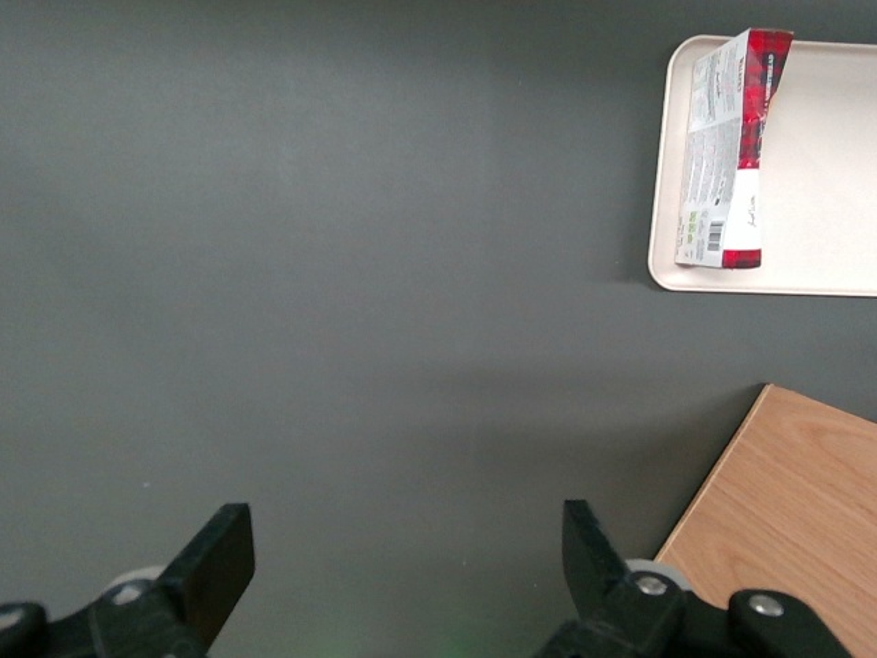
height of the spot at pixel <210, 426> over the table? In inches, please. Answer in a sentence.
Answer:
It's 0.0 inches up.
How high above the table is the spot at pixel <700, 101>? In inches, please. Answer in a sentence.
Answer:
It's 0.7 inches up.
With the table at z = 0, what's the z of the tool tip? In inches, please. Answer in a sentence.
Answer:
The drop is 17.4 inches.
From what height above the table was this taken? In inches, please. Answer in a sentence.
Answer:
It's 23.3 inches up.
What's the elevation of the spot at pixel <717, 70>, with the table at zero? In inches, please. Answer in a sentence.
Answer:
It's 2.0 inches up.
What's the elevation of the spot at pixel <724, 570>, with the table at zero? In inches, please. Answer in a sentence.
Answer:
It's 4.3 inches up.
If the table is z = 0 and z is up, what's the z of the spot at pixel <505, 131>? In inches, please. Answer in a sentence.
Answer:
Its height is 0.0 inches.
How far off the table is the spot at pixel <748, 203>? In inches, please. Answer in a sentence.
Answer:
It's 4.1 inches up.
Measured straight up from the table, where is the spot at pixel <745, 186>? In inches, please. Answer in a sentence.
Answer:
It's 4.0 inches up.
